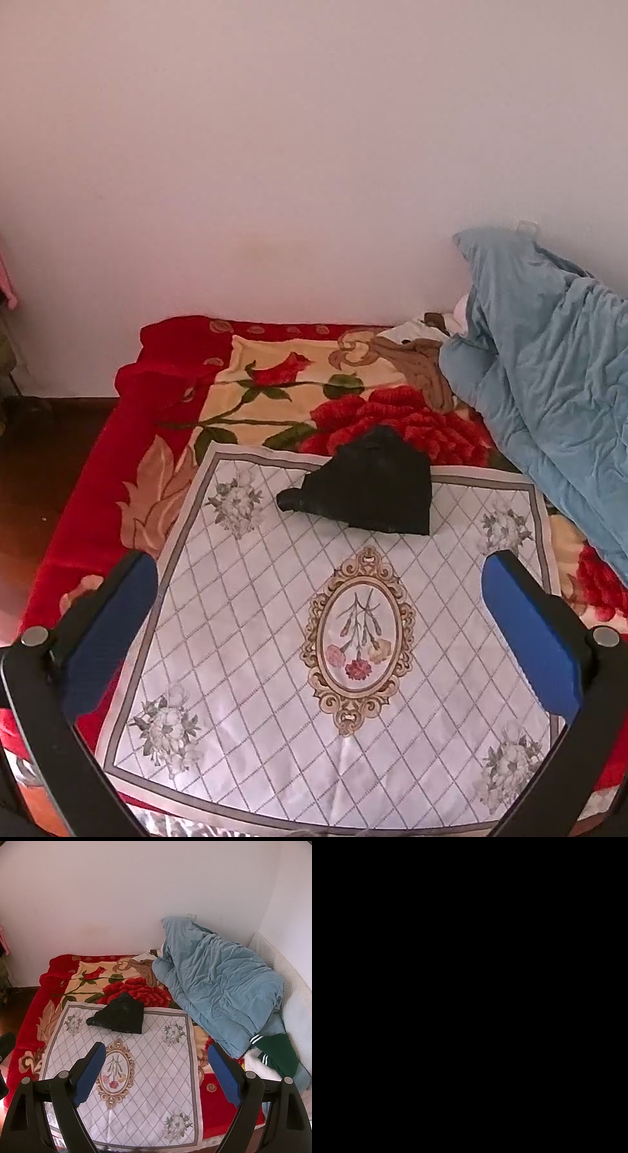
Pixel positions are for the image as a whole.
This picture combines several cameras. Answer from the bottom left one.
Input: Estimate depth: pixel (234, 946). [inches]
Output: Pixel (234, 946) sits about 29.3 in away.
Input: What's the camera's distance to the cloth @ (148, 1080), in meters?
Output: Looks like 0.604 m.
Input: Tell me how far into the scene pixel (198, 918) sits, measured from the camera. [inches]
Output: It's roughly 40.8 in from the lens.
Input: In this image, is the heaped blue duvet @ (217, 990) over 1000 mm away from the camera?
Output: nope
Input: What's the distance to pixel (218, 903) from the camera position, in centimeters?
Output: Roughly 92.5 cm from the viewpoint.
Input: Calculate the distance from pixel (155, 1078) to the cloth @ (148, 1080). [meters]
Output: My estimate is 0.036 m.
